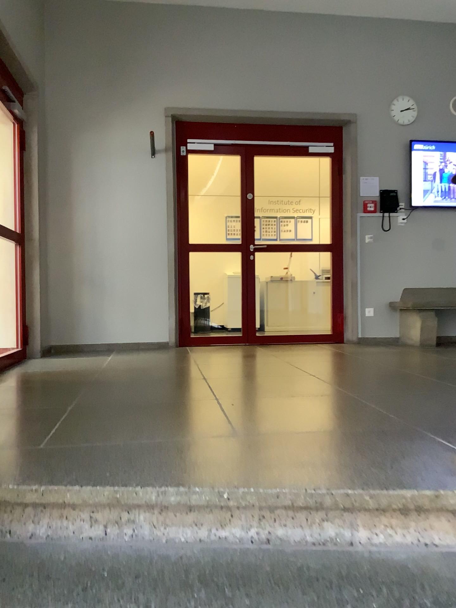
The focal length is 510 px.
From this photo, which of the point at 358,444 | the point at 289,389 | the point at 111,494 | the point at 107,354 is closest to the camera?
the point at 111,494

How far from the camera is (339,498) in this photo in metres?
1.42

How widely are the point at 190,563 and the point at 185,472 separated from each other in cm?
27

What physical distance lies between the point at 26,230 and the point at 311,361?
110 inches

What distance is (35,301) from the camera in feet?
15.6

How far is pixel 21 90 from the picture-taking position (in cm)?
443

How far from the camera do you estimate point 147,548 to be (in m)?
1.39

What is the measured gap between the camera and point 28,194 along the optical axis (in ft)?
15.4

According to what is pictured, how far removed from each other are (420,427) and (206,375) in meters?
1.57

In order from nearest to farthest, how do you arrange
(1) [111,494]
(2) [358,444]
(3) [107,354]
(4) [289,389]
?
1. (1) [111,494]
2. (2) [358,444]
3. (4) [289,389]
4. (3) [107,354]

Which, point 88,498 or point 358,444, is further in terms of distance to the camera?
point 358,444

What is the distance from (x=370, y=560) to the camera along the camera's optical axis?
1334 millimetres

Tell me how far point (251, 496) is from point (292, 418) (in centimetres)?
74

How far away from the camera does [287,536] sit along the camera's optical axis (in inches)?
56.0

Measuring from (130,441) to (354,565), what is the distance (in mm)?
871

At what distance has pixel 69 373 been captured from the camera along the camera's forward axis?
3.52 metres

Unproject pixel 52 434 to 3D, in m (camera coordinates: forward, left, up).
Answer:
(1.92, 0.66, -0.52)

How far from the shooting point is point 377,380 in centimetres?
306

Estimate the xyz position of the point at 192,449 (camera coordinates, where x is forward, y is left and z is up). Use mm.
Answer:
(1749, 119, -523)

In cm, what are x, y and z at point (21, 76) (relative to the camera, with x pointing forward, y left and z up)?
(442, 179, 193)

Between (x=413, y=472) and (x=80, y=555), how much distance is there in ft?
3.18
